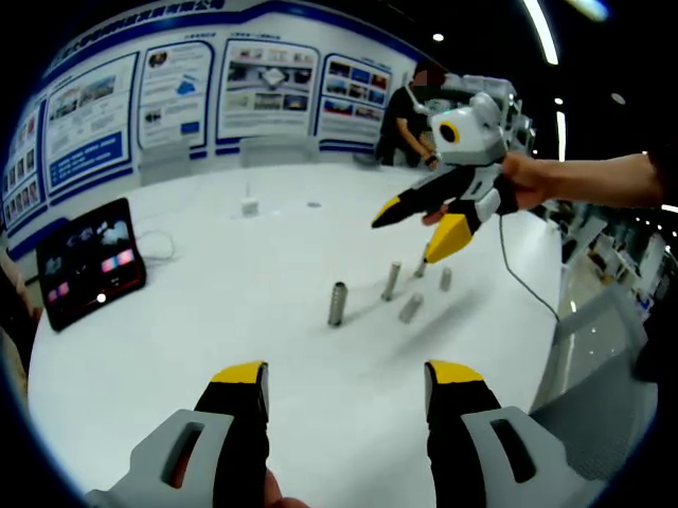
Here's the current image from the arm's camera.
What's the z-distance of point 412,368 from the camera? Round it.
0.21 m
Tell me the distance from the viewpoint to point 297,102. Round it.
1.77 m
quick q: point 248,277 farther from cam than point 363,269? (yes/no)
no
